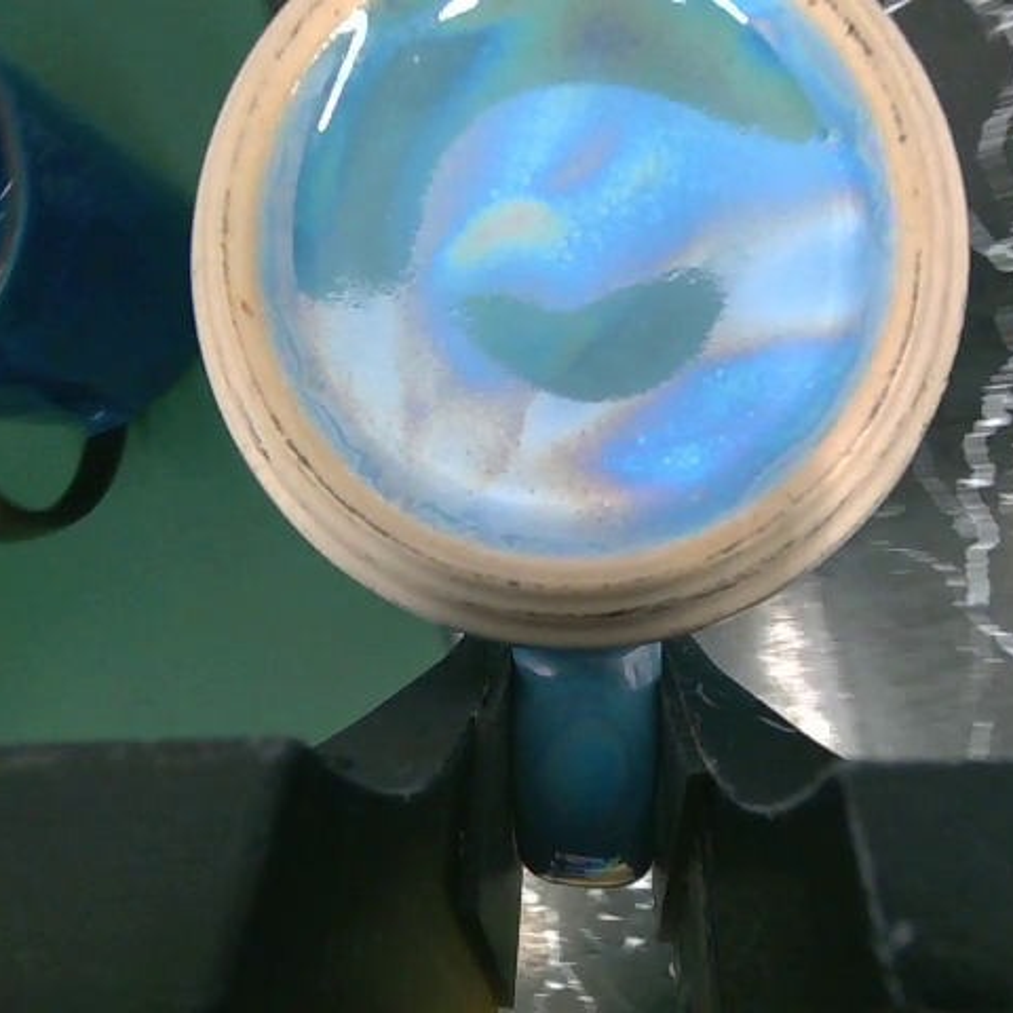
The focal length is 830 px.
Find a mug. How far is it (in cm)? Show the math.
Pixel: (60, 304)
Edge pixels: (61, 108), (61, 526)
Span in pixels = 526 - 108 = 418 px
Real span ≈ 9.8 cm
Depth = focal length × real span / span in pixels = 830 × 9.8 / 418 = 19.5 cm
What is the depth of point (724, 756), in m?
0.08
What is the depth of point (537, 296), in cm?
8.2
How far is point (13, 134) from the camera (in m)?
0.17
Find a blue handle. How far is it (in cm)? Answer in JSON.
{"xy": [585, 729], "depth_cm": 10.3}
